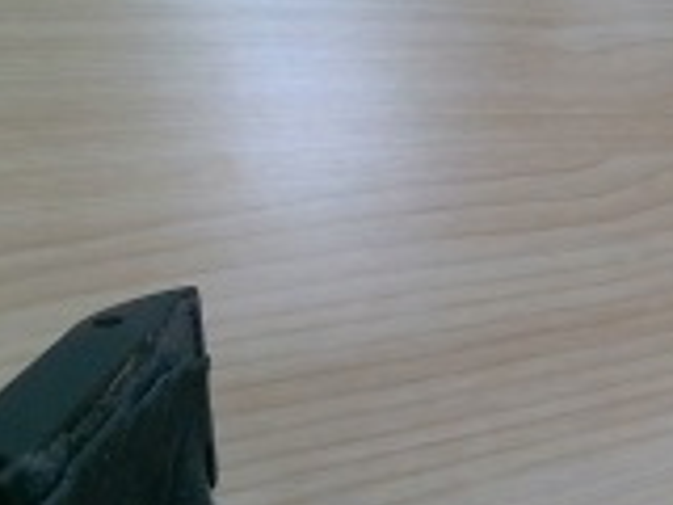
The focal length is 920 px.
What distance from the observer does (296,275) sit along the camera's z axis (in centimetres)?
19.1

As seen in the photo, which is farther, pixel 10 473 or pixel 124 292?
pixel 124 292

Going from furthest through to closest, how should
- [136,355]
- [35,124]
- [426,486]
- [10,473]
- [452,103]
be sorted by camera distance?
[452,103]
[35,124]
[426,486]
[136,355]
[10,473]

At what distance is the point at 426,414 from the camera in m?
0.167

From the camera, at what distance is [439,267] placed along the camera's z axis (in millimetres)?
196

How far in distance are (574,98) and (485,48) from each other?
31 millimetres

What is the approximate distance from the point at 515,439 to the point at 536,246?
0.178 ft

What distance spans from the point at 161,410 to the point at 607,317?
12.3 cm

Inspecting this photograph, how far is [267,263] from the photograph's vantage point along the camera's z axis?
7.59 inches

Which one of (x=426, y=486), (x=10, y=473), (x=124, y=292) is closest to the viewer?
(x=10, y=473)

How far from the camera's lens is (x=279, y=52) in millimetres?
250

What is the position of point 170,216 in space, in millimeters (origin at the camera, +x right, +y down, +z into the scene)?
(-34, -7, 201)

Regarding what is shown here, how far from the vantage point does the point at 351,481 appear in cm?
15.6

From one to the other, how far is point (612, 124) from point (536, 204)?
44 mm

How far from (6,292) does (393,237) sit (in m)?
0.077

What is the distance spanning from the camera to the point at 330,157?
22.0cm

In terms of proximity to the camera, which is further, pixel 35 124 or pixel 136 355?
pixel 35 124

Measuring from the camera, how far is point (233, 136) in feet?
0.730

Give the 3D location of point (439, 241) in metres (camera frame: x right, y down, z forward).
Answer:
(0.023, -0.002, 0.202)

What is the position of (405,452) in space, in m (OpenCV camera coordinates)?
(0.013, 0.035, 0.161)

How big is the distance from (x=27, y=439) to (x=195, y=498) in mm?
30

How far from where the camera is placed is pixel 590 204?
21.5cm
